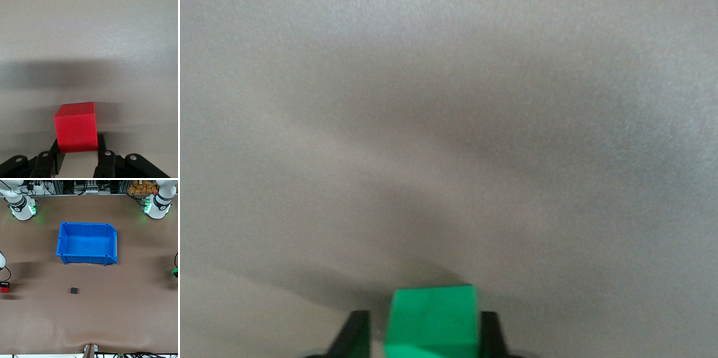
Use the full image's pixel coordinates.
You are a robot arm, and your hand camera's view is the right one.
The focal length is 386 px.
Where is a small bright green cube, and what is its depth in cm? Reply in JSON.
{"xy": [434, 349], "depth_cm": 12.7}
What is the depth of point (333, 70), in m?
0.126
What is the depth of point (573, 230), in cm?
14.2
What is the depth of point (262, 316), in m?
0.166
